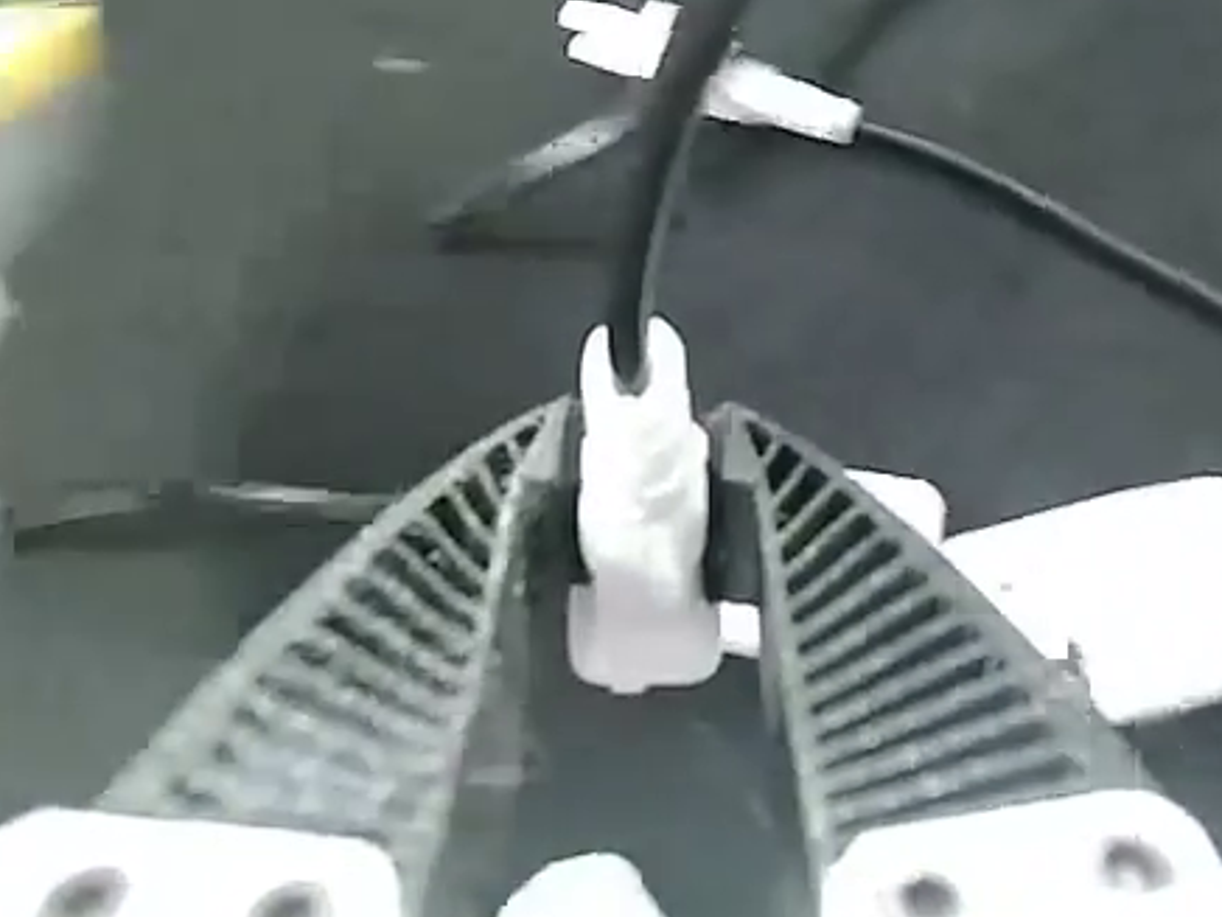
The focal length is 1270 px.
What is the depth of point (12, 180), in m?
0.159
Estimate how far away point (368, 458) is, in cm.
23.9
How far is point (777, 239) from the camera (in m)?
0.243
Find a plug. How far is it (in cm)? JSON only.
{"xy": [640, 615], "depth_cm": 12.5}
